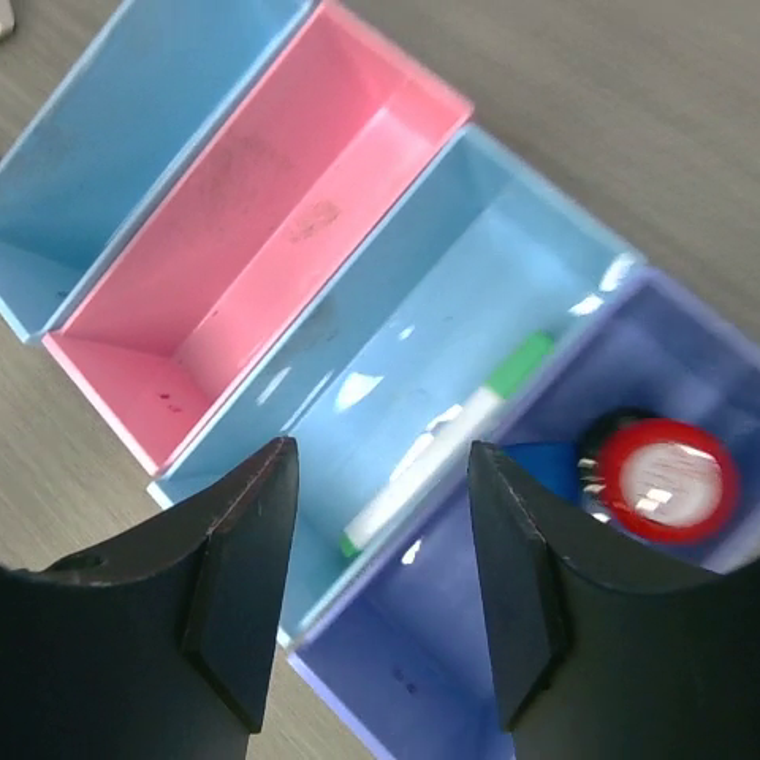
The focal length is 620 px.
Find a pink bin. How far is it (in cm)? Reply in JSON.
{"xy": [342, 125], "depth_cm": 27.5}
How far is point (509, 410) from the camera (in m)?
0.190
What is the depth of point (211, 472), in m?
0.247
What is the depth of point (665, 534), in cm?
17.3
